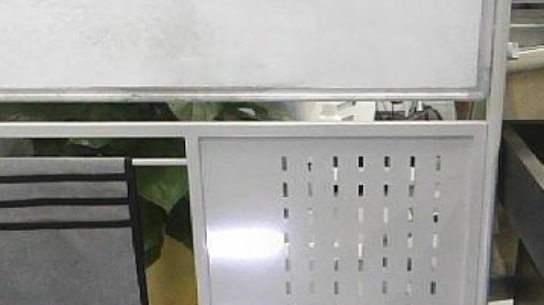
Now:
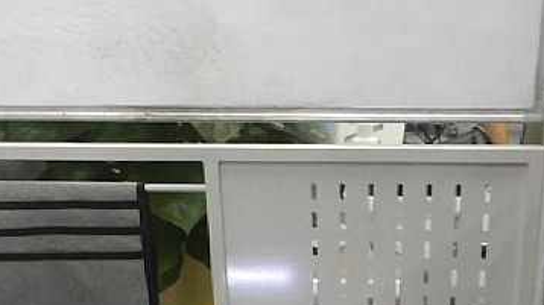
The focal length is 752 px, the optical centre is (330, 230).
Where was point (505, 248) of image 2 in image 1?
[454, 212]
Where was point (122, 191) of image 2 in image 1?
[111, 165]
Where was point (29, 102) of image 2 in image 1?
[26, 85]
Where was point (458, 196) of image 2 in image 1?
[412, 167]
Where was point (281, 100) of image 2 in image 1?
[254, 82]
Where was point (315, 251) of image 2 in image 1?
[286, 218]
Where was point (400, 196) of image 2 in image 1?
[361, 167]
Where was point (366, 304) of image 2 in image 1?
[333, 265]
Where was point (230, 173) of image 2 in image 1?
[208, 148]
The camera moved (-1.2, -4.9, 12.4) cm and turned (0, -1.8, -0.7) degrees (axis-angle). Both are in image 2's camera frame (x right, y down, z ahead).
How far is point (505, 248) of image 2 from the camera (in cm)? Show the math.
Same point in image 1: (454, 212)
Lens distortion: small
With the camera's turn undone = (454, 212) rotated by (0, 1.8, 0.7) degrees = (479, 214)
Parallax in y = 214 − 248 = -34 px
Pixels from centre = 214 − 230 = -16 px
Depth = (focal length × move down − pixels from centre × move ahead) / parallax = (752 × (-4.9) − (-16) × 12.4) / (-34) = (-3684.8 − (-198.4)) / (-34) = -3486.4 / (-34) = 102.5 cm
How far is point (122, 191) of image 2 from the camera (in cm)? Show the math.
Same point in image 1: (111, 165)
Lens distortion: small
With the camera's turn undone = (111, 165) rotated by (0, 1.8, 0.7) degrees = (137, 163)
Parallax in y = 163 − 191 = -28 px
Pixels from centre = 163 − 230 = -67 px
Depth = (focal length × move down − pixels from centre × move ahead) / parallax = (752 × (-4.9) − (-67) × 12.4) / (-28) = (-3684.8 − (-830.8)) / (-28) = -2854 / (-28) = 101.9 cm
